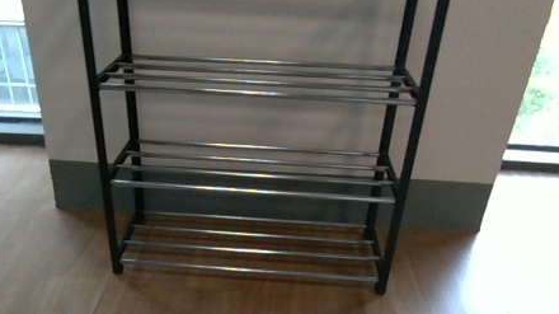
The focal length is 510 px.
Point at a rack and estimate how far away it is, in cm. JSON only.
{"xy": [259, 245], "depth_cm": 103.6}
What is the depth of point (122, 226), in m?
1.102
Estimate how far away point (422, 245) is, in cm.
103.0
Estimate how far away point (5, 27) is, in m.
1.477
